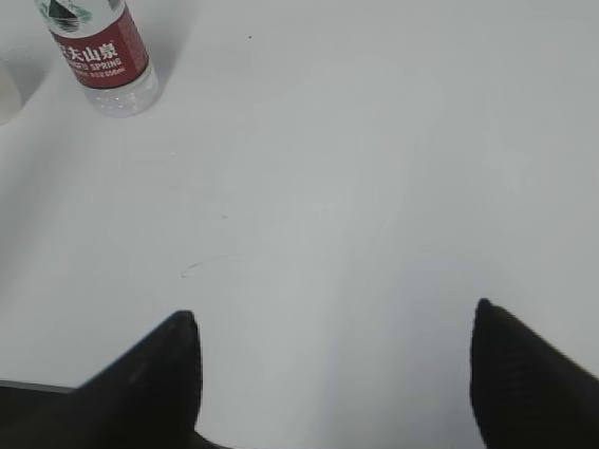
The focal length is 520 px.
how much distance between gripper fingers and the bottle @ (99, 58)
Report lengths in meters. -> 0.376
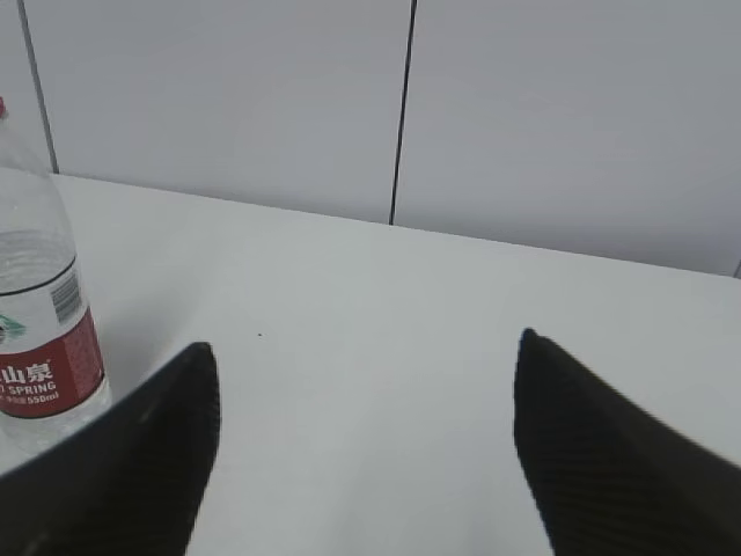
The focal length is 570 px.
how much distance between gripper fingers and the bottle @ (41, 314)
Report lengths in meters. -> 0.249
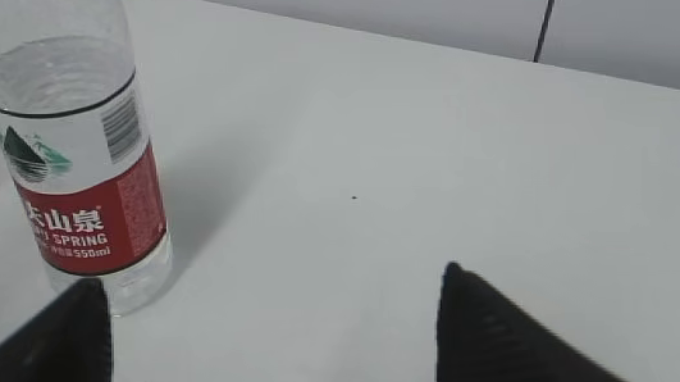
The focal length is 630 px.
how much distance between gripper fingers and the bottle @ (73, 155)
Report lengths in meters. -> 0.156
